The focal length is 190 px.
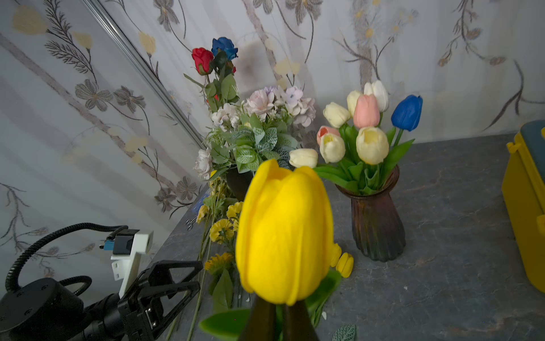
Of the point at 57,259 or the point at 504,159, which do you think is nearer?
the point at 504,159

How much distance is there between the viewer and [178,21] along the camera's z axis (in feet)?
2.082

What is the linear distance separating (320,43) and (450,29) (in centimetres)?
29.4

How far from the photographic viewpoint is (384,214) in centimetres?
34.0

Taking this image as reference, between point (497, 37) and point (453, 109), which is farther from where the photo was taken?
point (453, 109)

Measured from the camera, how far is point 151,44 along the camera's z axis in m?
0.723

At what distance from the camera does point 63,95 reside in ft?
2.032

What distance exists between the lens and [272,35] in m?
0.572

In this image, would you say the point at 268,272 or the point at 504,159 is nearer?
the point at 268,272

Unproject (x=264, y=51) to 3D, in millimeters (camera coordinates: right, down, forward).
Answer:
(-39, -337, 610)

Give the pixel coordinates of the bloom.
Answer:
(283,233)

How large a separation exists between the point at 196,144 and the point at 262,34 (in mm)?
623

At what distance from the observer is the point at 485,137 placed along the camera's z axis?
0.509 metres

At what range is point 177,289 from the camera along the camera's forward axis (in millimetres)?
302

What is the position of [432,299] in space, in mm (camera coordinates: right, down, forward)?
(278, 223, 342)

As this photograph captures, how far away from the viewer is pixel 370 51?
20.13 inches

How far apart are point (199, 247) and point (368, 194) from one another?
0.604 m

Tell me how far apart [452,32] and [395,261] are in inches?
19.47
